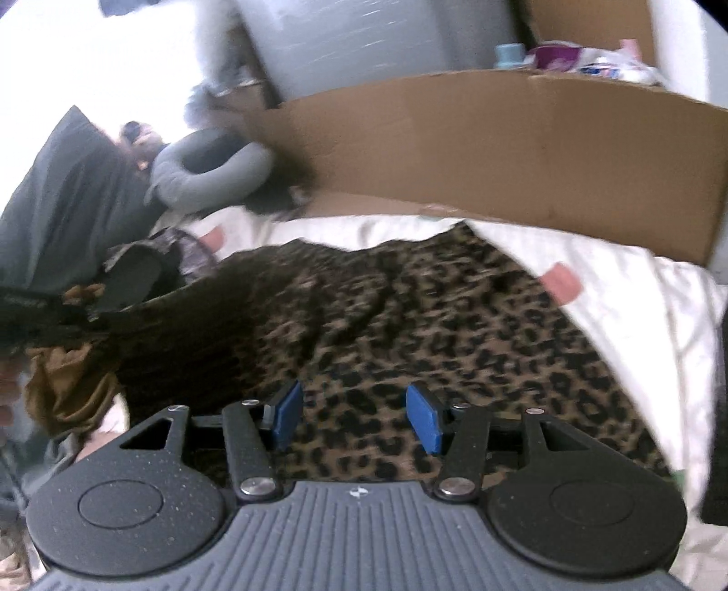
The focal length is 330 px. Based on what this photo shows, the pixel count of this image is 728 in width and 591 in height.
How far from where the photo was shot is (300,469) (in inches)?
10.86

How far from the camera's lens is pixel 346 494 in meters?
0.055

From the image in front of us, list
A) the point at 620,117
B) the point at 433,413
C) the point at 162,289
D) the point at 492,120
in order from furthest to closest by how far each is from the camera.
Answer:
the point at 162,289, the point at 492,120, the point at 620,117, the point at 433,413

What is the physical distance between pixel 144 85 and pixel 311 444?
97.0 cm

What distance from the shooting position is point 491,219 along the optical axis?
0.469m

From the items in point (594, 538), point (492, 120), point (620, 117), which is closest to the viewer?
point (594, 538)

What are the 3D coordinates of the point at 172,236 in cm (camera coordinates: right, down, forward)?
(-37.3, -14.5, 59.7)

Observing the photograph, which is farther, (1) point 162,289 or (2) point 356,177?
(2) point 356,177

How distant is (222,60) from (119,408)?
2.384ft

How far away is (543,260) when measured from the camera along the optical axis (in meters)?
0.368

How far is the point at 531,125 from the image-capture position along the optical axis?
0.310m

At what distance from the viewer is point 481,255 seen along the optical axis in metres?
0.379

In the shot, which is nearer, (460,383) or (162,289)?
(460,383)

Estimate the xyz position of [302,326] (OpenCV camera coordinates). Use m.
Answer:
(-0.066, 0.020, 0.392)

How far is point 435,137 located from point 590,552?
0.501m

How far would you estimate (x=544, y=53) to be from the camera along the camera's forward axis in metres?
0.281

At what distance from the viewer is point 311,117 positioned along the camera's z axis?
23.42 inches

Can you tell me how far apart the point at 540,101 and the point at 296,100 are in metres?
0.485

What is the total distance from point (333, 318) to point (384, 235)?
0.602ft

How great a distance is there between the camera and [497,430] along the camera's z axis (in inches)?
3.25

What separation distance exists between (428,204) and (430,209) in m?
0.012

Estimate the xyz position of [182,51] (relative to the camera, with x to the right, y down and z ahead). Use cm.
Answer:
(-41.4, -60.2, 53.9)

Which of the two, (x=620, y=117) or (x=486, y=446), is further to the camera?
(x=620, y=117)
